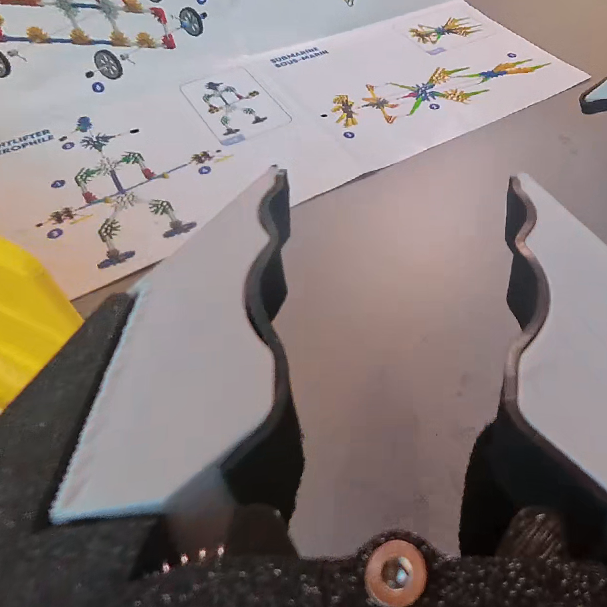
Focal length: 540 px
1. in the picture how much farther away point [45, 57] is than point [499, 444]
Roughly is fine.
10 inches
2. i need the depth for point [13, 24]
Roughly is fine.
12 inches
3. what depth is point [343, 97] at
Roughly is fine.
13 inches
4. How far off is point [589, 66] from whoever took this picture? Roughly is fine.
13 inches
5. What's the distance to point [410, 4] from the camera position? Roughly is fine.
16 inches
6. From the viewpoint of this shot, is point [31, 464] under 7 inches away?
yes
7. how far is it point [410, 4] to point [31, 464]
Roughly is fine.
17 inches
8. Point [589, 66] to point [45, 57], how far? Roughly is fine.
14 inches
